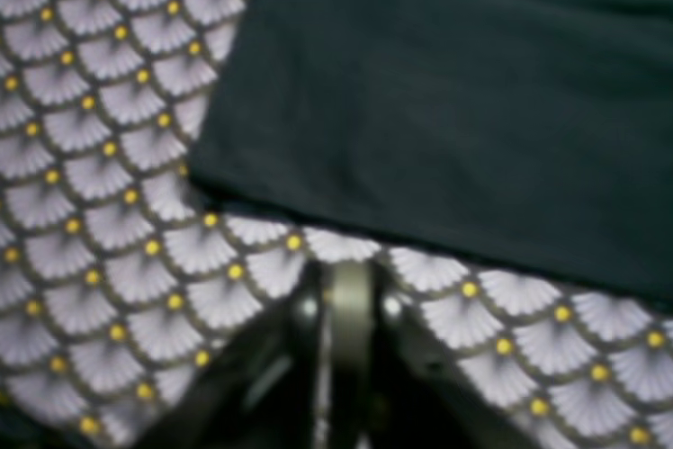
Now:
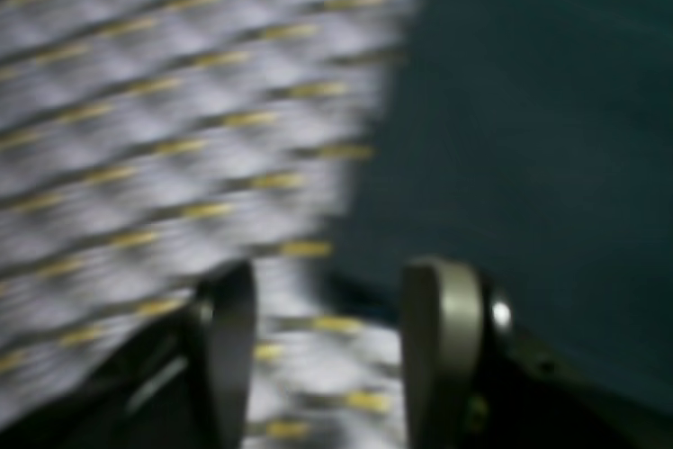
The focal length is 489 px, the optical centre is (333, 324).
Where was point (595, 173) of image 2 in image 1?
[391, 88]
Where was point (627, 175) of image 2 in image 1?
[415, 87]
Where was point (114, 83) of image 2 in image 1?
[25, 66]
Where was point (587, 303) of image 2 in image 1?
[390, 180]
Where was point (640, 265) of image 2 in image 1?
[428, 149]
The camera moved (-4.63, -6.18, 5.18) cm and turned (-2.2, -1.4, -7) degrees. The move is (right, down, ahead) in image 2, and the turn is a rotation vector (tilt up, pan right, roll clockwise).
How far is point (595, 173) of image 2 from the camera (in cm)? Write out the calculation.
In image 1: (391, 88)
Lens distortion: small
With the camera's turn undone = (391, 88) rotated by (2.2, 1.4, 7) degrees = (435, 73)
Parallax in x = 435 − 595 = -160 px
Pixels from centre = 435 − 333 = 102 px
Depth = (focal length × move right − pixels from centre × move ahead) / parallax = (489 × (-4.63) − 102 × 5.18) / (-160) = (-2264.07 − 528.36) / (-160) = -2792.43 / (-160) = 17.5 cm
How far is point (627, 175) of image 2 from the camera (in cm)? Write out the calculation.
In image 1: (415, 87)
Lens distortion: small
With the camera's turn undone = (415, 87) rotated by (2.2, 1.4, 7) degrees = (459, 75)
Parallax in x = 459 − 627 = -168 px
Pixels from centre = 459 − 333 = 126 px
Depth = (focal length × move right − pixels from centre × move ahead) / parallax = (489 × (-4.63) − 126 × 5.18) / (-168) = (-2264.07 − 652.68) / (-168) = -2916.75 / (-168) = 17.4 cm
